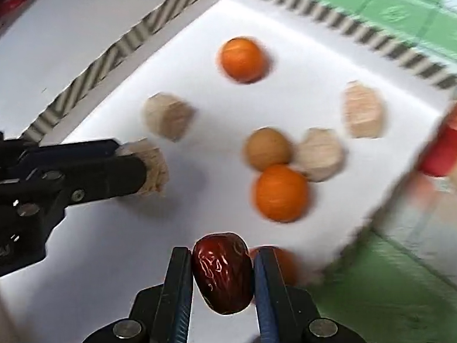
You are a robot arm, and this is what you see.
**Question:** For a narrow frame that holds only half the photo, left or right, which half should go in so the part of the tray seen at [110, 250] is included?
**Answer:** left

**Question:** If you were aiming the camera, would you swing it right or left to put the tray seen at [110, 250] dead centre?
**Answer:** left

